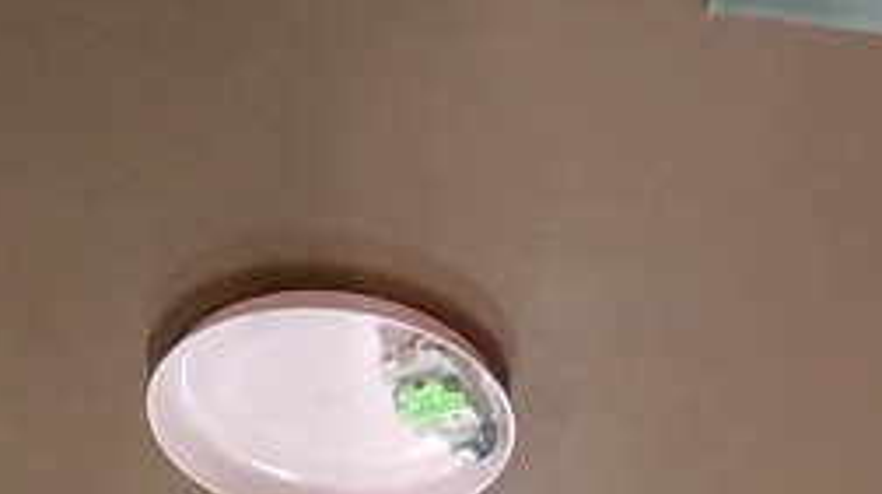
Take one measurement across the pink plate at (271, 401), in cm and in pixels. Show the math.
Physical span ≈ 18.0 cm
Edges: (148, 408), (509, 408)
Apparent span = 509 - 148 = 361 px
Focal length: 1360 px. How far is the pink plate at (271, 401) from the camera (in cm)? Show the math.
Distance from the camera = focal length × physical span / apparent span = 1360 × 18.0 / 361 = 67.8 cm
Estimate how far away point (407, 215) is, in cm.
59.5
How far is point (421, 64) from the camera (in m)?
0.533
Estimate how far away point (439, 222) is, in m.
0.599
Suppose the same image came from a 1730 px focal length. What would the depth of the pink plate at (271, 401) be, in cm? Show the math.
Distance from the camera = focal length × physical span / apparent span = 1730 × 18.0 / 361 = 86.3 cm
